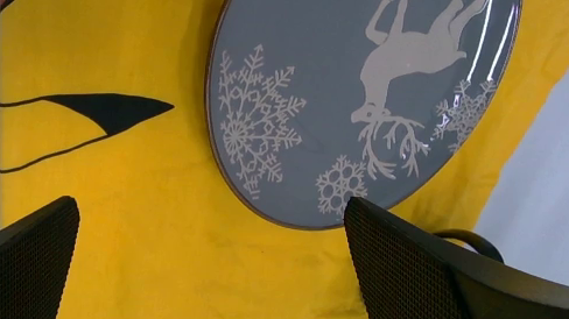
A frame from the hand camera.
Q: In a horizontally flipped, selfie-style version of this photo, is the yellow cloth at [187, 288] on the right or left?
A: right
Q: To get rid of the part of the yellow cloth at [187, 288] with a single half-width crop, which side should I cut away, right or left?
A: left
